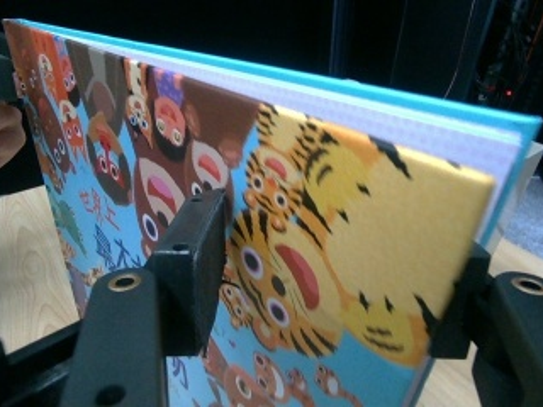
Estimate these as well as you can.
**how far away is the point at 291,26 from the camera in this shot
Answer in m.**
1.294 meters

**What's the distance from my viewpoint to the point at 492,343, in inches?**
2.7 inches

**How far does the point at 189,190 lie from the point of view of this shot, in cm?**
10.7 centimeters

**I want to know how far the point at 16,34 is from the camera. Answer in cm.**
21.3 centimeters

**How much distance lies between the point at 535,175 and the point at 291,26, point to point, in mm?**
1313 millimeters

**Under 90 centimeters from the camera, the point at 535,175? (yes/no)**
no

